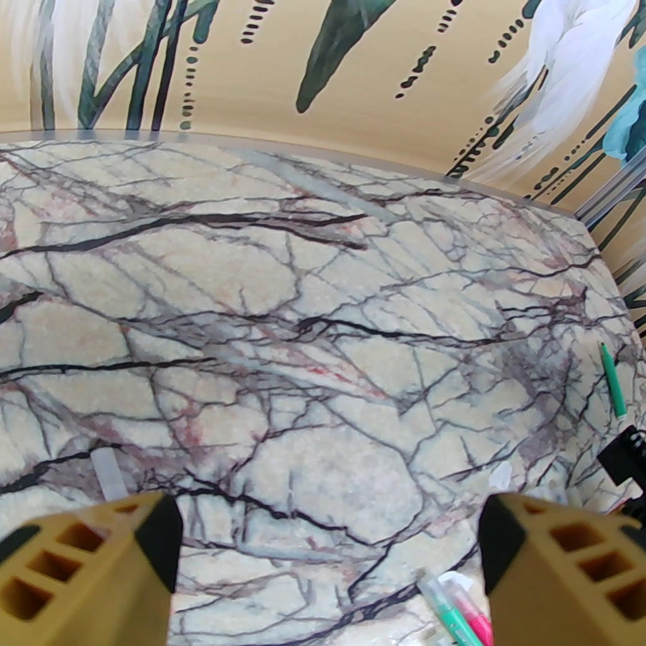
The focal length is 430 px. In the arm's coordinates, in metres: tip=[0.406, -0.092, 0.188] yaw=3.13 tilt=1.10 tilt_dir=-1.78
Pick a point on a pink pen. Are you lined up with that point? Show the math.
Pink pen: at (477, 620)
Spot straight below the gripper: (209, 531)
Gap right in the image ≈ 0.204 m
Gap up in the image ≈ -0.086 m
Image right, in the arm's axes = (cos(yaw), sin(yaw)) = (cos(3.13), sin(3.13)) = (-1.000, 0.012)
Image up, in the arm's axes = (-sin(yaw), cos(yaw)) = (-0.012, -1.000)
Move = gap right × image right + gap up × image up = 0.204 × (-1.000, 0.012) + (-0.086) × (-0.012, -1.000) = (-0.203, 0.088) m
Target = tip + move = (0.406, -0.092) + (-0.203, 0.088) = (0.203, -0.004) m
Length of the move = √((-0.203)² + 0.088²) = 0.221 m
Lined up (within 0.02 m)? 0.221 ≥ 0.02, so no
